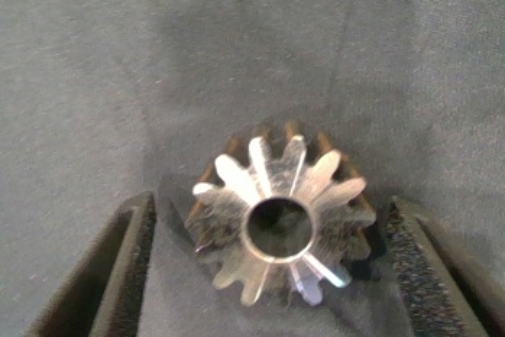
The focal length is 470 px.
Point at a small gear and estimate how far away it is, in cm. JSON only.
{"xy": [275, 223], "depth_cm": 12.3}
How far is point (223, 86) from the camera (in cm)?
12.2
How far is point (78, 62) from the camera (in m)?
0.123
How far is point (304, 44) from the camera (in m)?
0.117
